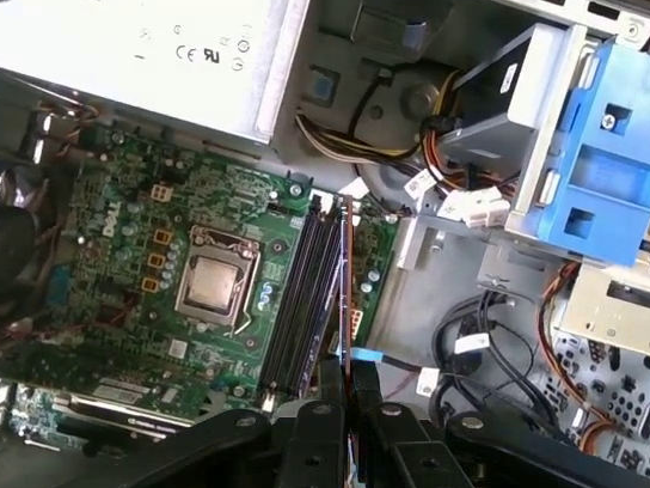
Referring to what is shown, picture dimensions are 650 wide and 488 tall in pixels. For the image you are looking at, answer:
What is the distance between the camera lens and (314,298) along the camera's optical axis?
1.126 feet

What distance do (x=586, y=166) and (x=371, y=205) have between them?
6.45 inches

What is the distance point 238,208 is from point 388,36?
17.9 cm

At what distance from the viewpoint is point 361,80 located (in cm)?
34.4

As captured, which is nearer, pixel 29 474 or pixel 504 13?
pixel 504 13

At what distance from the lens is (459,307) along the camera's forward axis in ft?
1.20

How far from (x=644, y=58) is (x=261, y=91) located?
15.3 centimetres

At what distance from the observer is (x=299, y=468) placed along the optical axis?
0.09 metres

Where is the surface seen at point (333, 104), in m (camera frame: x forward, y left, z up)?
(0.344, -0.006, 0.101)

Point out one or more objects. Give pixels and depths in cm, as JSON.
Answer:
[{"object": "green board", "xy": [132, 197], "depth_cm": 33.7}, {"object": "shiny square chip", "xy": [215, 285], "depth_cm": 34.1}]

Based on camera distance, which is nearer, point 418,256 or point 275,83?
point 275,83

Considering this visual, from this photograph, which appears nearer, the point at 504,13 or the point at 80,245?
the point at 504,13

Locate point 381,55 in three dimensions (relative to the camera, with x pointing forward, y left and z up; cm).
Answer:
(34.1, -4.1, 13.5)

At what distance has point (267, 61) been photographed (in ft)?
0.64

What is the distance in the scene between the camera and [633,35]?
191 millimetres

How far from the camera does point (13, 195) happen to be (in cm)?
23.7

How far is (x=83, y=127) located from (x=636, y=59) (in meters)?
0.30

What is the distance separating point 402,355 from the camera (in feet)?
1.23
